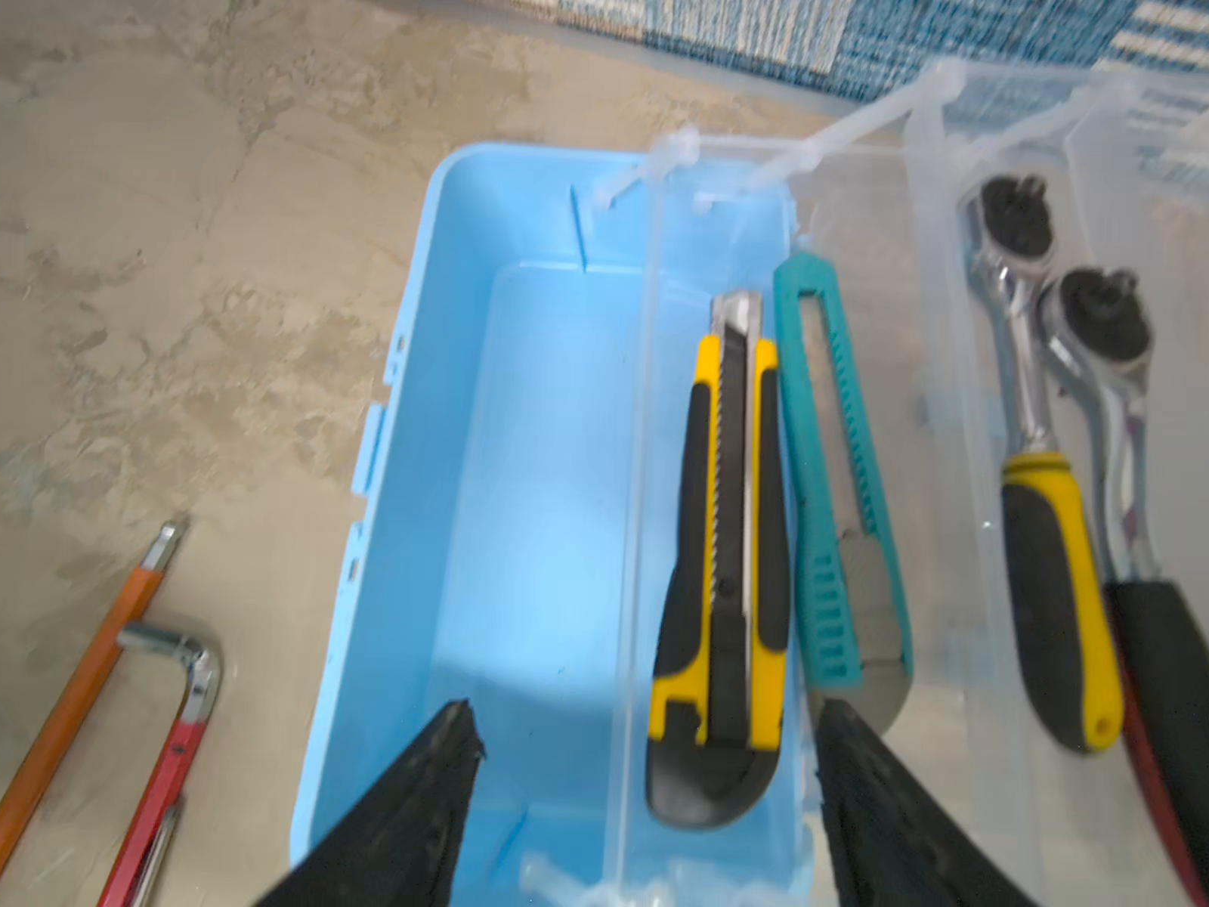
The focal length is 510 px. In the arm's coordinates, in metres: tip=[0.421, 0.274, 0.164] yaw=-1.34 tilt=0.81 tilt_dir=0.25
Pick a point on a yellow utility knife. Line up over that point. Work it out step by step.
Yellow utility knife: at (721, 565)
Going straight down, the gripper lands at: (644, 706)
Gap right in the picture: about 0.024 m
Gap up in the picture: about 0.037 m
Picture right, in the arm's axes = (cos(yaw), sin(yaw)) = (cos(-1.34), sin(-1.34)) = (0.229, -0.973)
Picture up, in the arm's axes = (-sin(yaw), cos(yaw)) = (0.973, 0.229)
Move = gap right * picture right + gap up * picture up = 0.024 * (0.229, -0.973) + 0.037 * (0.973, 0.229) = (0.041, -0.015) m
New position = tip + move = (0.421, 0.274) + (0.041, -0.015) = (0.462, 0.259) m
Length of the move = sqrt(0.041^2 + (-0.015)^2) = 0.044 m
Lined up already (within 0.02 m)? 0.044 >= 0.02, so no
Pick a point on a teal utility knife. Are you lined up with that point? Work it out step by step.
Teal utility knife: at (840, 486)
Going straight down, the gripper lands at: (644, 706)
Gap right in the picture: about 0.066 m
Gap up in the picture: about 0.062 m
Picture right, in the arm's axes = (cos(yaw), sin(yaw)) = (cos(-1.34), sin(-1.34)) = (0.229, -0.973)
Picture up, in the arm's axes = (-sin(yaw), cos(yaw)) = (0.973, 0.229)
Move = gap right * picture right + gap up * picture up = 0.066 * (0.229, -0.973) + 0.062 * (0.973, 0.229) = (0.075, -0.050) m
New position = tip + move = (0.421, 0.274) + (0.075, -0.050) = (0.496, 0.224) m
Length of the move = sqrt(0.075^2 + (-0.050)^2) = 0.090 m
Lined up (within 0.02 m)? 0.090 >= 0.02, so no
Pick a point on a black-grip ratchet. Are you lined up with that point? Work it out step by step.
Black-grip ratchet: at (1169, 667)
Going straight down, the gripper lands at: (644, 706)
Gap right in the picture: about 0.123 m
Gap up in the picture: about 0.010 m
Picture right, in the arm's axes = (cos(yaw), sin(yaw)) = (cos(-1.34), sin(-1.34)) = (0.229, -0.973)
Picture up, in the arm's axes = (-sin(yaw), cos(yaw)) = (0.973, 0.229)
Move = gap right * picture right + gap up * picture up = 0.123 * (0.229, -0.973) + 0.010 * (0.973, 0.229) = (0.038, -0.117) m
New position = tip + move = (0.421, 0.274) + (0.038, -0.117) = (0.459, 0.157) m
Length of the move = sqrt(0.038^2 + (-0.117)^2) = 0.123 m
Lined up (within 0.02 m)? 0.123 >= 0.02, so no
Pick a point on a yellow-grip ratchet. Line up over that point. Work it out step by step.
Yellow-grip ratchet: at (1052, 565)
Going straight down, the gripper lands at: (644, 706)
Gap right in the picture: about 0.100 m
Gap up in the picture: about 0.032 m
Picture right, in the arm's axes = (cos(yaw), sin(yaw)) = (cos(-1.34), sin(-1.34)) = (0.229, -0.973)
Picture up, in the arm's axes = (-sin(yaw), cos(yaw)) = (0.973, 0.229)
Move = gap right * picture right + gap up * picture up = 0.100 * (0.229, -0.973) + 0.032 * (0.973, 0.229) = (0.054, -0.090) m
New position = tip + move = (0.421, 0.274) + (0.054, -0.090) = (0.475, 0.184) m
Length of the move = sqrt(0.054^2 + (-0.090)^2) = 0.105 m
Lined up already (within 0.02 m)? 0.105 >= 0.02, so no
